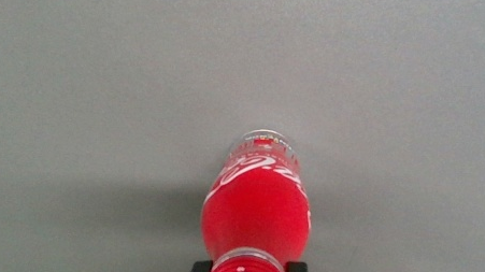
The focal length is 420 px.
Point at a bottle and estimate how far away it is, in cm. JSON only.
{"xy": [255, 213], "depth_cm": 16.1}
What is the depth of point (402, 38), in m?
0.28
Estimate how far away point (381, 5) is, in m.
0.28
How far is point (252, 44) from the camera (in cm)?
28.1
